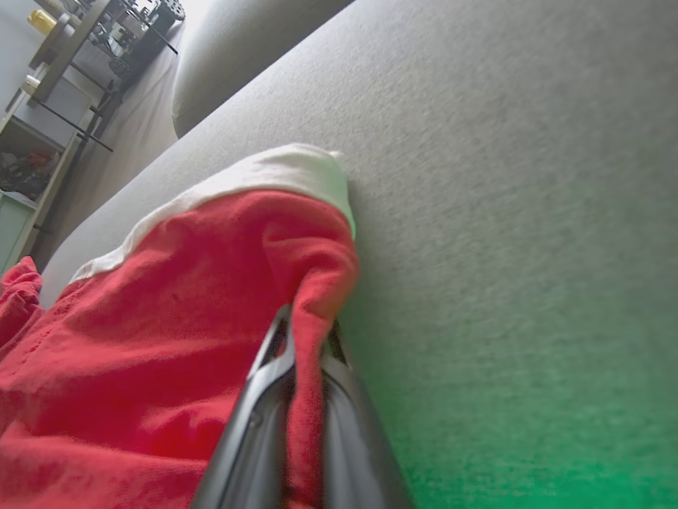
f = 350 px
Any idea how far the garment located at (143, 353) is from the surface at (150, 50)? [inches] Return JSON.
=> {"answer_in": 110.0}
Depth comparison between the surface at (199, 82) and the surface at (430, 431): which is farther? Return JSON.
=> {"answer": "surface at (199, 82)"}
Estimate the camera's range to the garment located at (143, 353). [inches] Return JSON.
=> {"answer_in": 4.1}
